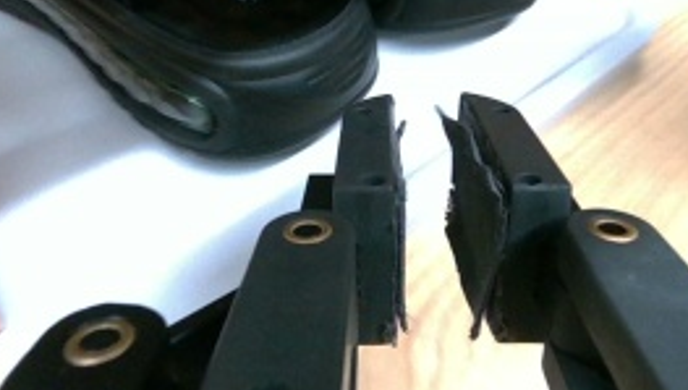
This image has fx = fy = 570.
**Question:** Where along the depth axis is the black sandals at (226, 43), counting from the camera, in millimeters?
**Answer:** 138 mm or so.

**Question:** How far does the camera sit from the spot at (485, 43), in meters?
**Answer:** Maybe 0.201 m.

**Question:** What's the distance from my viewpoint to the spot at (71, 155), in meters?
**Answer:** It's 0.156 m away.

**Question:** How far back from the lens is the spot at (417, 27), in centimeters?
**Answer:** Approximately 18.4 cm.

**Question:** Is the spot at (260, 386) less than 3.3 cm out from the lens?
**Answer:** No

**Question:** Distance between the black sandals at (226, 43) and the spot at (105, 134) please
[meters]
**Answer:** The distance is about 0.048 m.

